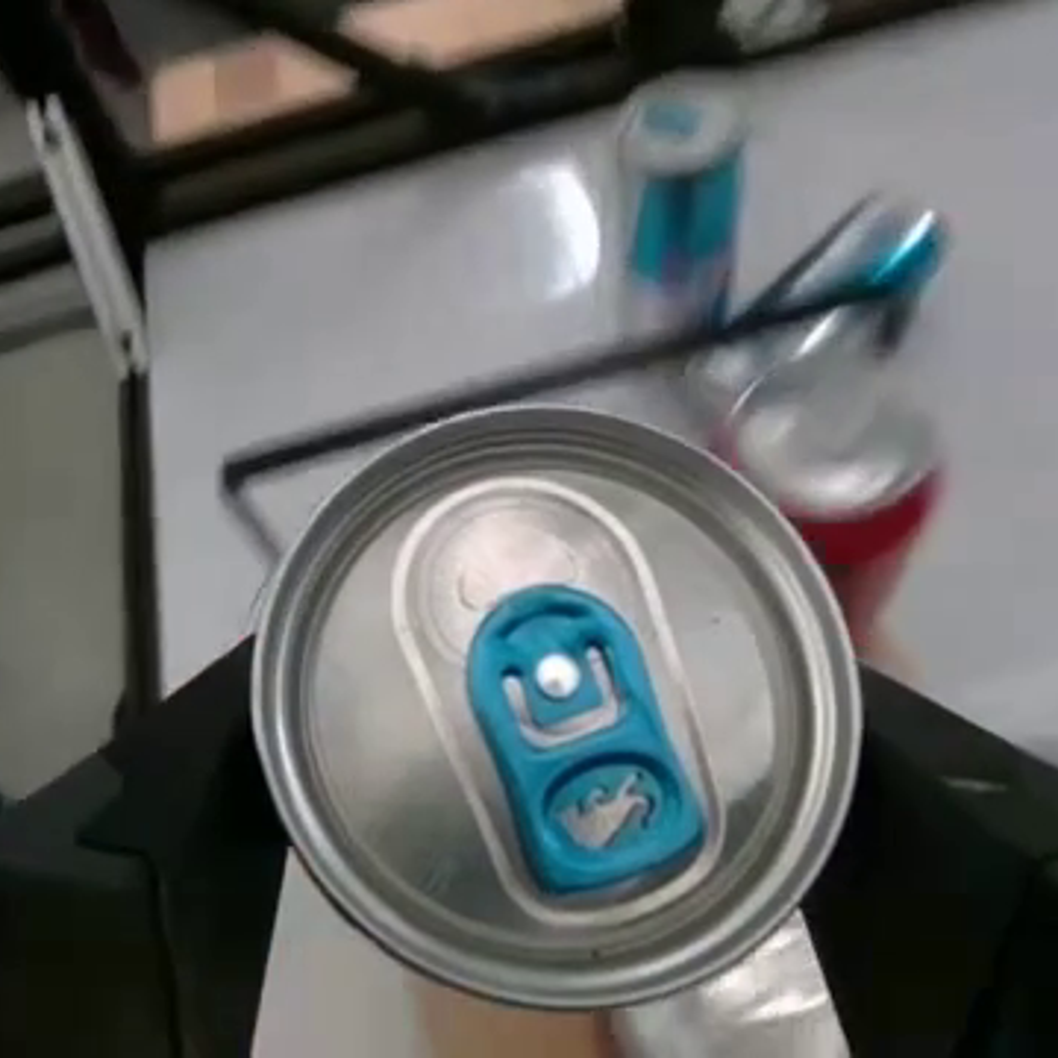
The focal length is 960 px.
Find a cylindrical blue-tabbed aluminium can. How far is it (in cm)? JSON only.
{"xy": [680, 127], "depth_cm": 38.2}
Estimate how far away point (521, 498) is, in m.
0.091
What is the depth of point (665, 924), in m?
0.078
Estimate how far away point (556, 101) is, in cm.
60.3
